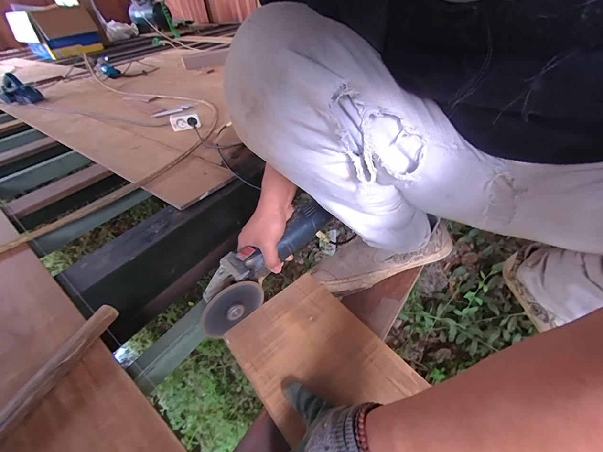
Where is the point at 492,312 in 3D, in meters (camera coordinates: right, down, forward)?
(0.856, 0.389, 1.230)

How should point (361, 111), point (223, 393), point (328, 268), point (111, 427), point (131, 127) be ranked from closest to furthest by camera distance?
point (361, 111) → point (111, 427) → point (328, 268) → point (131, 127) → point (223, 393)

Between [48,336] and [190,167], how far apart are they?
20.89 inches

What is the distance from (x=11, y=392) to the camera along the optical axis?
0.399m

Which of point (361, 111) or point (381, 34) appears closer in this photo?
point (381, 34)

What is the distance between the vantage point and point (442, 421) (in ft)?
0.647

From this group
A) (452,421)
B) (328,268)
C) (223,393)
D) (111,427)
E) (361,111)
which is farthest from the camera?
(223,393)

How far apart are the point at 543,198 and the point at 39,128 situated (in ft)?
5.322

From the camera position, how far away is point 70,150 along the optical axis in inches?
39.93

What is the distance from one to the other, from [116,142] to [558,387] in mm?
1246

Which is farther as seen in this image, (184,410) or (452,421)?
(184,410)

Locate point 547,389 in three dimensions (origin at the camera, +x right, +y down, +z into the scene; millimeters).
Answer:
(140, 93, 156)

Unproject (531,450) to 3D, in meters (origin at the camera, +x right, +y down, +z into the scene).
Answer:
(0.133, 0.130, 0.158)

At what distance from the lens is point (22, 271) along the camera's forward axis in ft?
1.857

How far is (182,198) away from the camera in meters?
0.721

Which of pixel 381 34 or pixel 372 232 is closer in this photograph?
pixel 381 34

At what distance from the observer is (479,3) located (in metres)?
0.120

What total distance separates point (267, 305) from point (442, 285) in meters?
1.278

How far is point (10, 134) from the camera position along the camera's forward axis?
1179 mm

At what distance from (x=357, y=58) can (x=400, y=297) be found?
38.0 centimetres

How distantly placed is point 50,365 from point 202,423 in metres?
1.448

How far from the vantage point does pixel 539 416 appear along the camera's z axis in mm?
155

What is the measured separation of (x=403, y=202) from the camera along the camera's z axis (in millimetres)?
383
